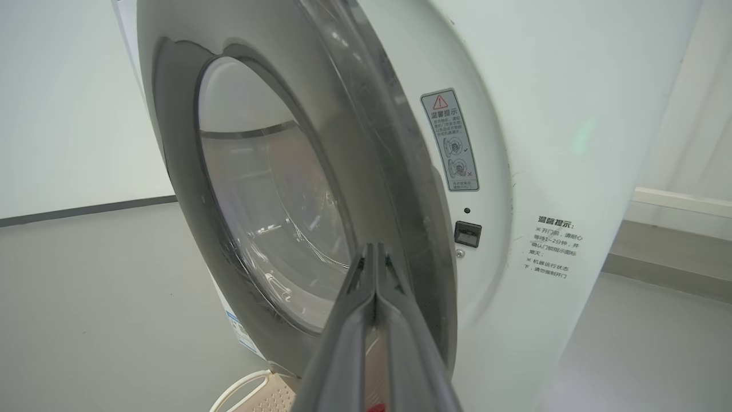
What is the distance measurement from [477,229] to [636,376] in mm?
704

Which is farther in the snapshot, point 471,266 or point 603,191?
point 471,266

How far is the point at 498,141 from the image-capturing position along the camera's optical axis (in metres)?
0.199

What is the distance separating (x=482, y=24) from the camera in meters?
0.167

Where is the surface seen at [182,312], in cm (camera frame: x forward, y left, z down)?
(79.6, 52.0, 30.8)

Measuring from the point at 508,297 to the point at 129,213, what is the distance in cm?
177.0

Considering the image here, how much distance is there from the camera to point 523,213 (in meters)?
0.206

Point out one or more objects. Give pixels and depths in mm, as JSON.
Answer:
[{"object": "warning sticker", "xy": [449, 139], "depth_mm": 224}, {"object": "washing machine", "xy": [572, 115], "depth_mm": 159}]

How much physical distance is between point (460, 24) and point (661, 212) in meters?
1.038

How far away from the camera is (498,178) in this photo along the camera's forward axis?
0.211m

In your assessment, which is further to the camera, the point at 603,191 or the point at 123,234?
the point at 123,234

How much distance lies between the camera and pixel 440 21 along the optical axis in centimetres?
18.4

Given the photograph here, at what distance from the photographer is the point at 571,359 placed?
626mm

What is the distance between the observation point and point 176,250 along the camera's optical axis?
109.1 cm

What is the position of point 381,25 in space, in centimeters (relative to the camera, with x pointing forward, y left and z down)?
(20.9, -1.5, -13.8)

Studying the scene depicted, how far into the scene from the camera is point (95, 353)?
66.9 cm

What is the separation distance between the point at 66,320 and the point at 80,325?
70 mm

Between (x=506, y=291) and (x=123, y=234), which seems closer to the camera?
(x=506, y=291)
